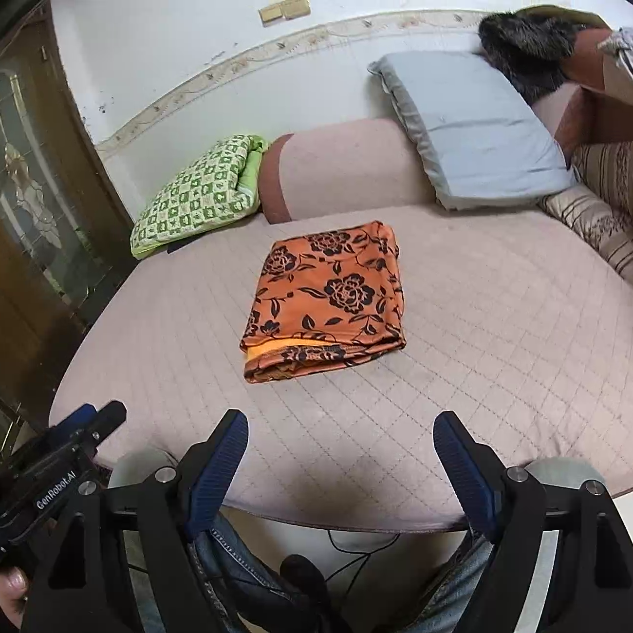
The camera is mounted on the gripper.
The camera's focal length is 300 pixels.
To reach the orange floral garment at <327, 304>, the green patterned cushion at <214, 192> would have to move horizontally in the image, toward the right.
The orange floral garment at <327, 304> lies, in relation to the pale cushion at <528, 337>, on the left side of it in the image.
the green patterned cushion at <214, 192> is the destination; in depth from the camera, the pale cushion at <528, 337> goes farther
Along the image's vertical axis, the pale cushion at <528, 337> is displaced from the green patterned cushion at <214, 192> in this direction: down.
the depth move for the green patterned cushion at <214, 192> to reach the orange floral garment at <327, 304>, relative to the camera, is closer
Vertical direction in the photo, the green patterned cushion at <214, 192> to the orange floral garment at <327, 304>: down.
